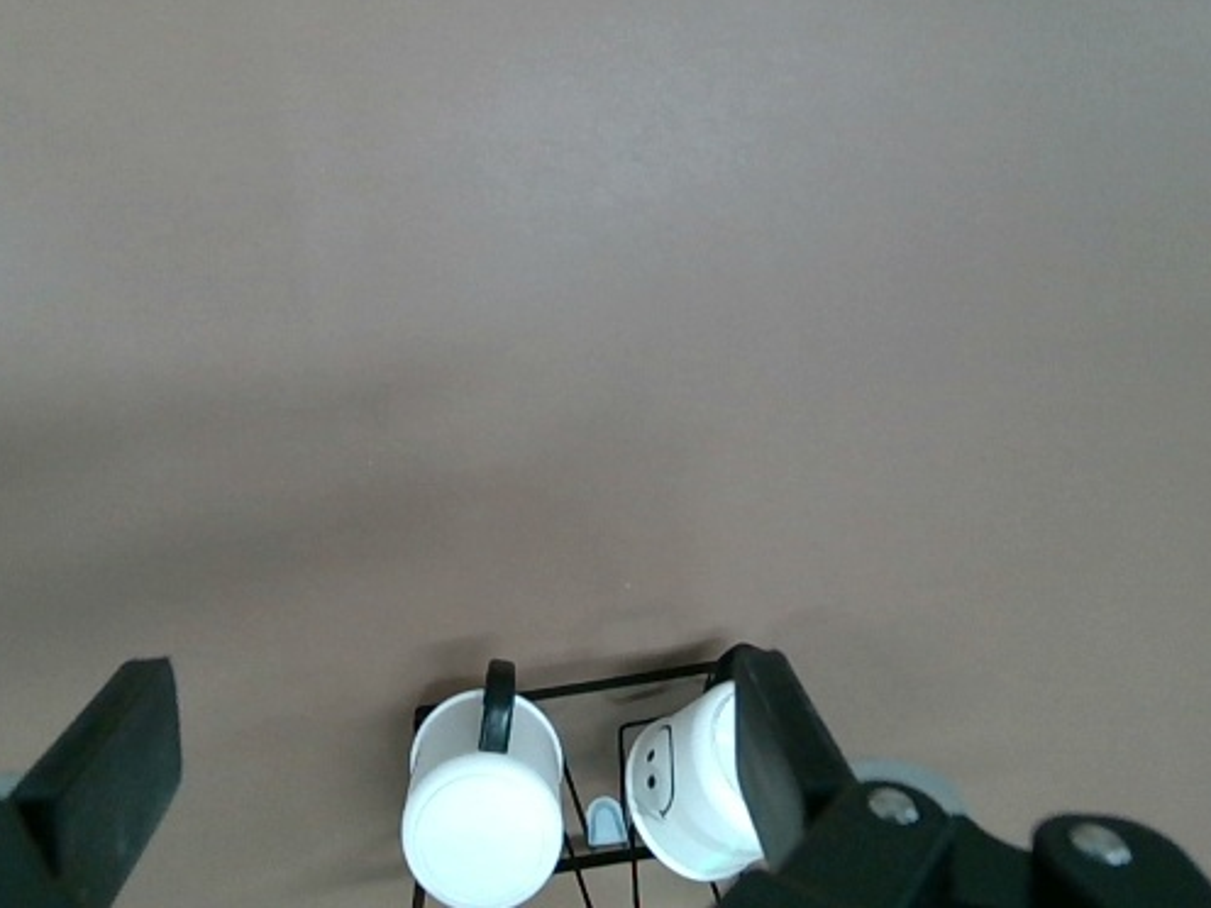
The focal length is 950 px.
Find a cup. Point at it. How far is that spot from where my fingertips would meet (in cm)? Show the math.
Where the fingertips would meet: pixel (459, 669), depth ~ 16.4 cm
Cup: pixel (484, 811), depth ~ 48.5 cm
Forward = object depth - fingertip depth = 48.5 - 16.4 = 32.1 cm
Right of the fingertips ~ -0.8 cm
Down from the fingertips ~ 19.1 cm
Straight-line distance = sqrt(forward**2 + right**2 + down**2) = sqrt(32.1**2 + (-0.8)**2 + 19.1**2) = 37.4 cm
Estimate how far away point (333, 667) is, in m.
0.65
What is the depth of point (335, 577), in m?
0.64
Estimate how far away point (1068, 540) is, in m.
0.65
